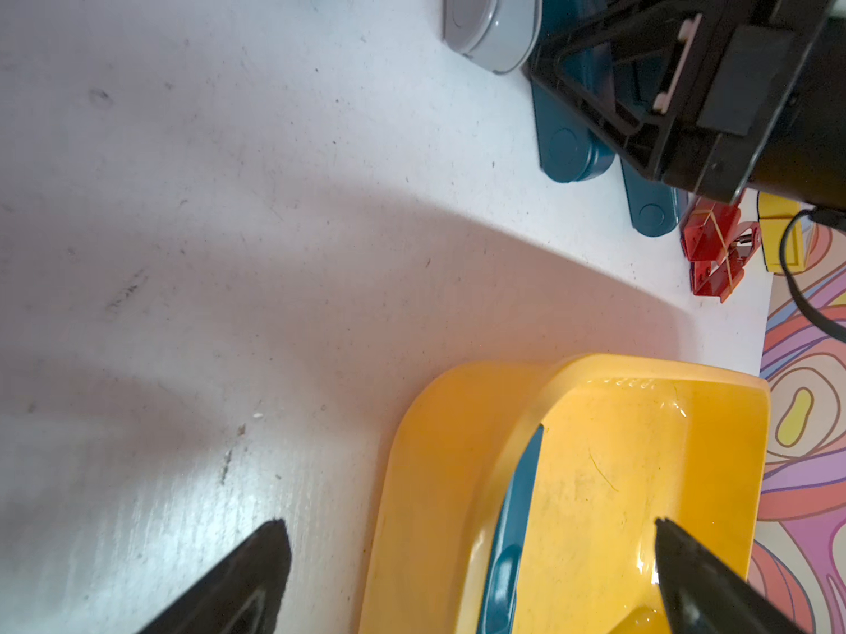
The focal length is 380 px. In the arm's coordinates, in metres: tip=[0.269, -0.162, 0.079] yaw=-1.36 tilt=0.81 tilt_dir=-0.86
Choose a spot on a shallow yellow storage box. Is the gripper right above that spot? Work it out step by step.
Shallow yellow storage box: at (652, 435)
Where the gripper would land: (465, 543)
Error right in the image ≈ 0.268 m
Error up in the image ≈ -0.061 m, ignoring height (the point only appears above the landing spot because of the viewpoint)
Image right, in the arm's axes = (cos(yaw), sin(yaw)) = (cos(-1.36), sin(-1.36)) = (0.209, -0.978)
Image up, in the arm's axes = (-sin(yaw), cos(yaw)) = (0.978, 0.209)
Move = error right · image right + error up · image up = 0.268 · (0.209, -0.978) + (-0.061) · (0.978, 0.209) = (-0.004, -0.275) m
Target = tip + move = (0.269, -0.162) + (-0.004, -0.275) = (0.265, -0.437) m
Distance to move = √((-0.004)² + (-0.275)²) = 0.275 m
Lined up (within 0.02 m)? 0.275 ≥ 0.02, so no
